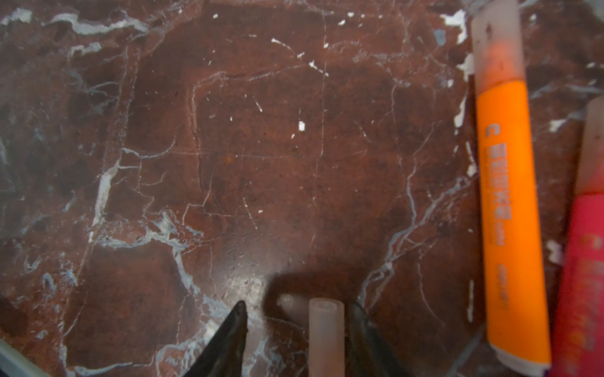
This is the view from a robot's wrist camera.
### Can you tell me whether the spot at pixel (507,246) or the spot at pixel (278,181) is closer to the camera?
spot at pixel (507,246)

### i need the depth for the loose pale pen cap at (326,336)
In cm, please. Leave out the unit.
9.1

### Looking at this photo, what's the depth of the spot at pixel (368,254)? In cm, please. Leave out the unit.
9.9

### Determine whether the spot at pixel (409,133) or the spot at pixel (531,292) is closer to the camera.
spot at pixel (531,292)

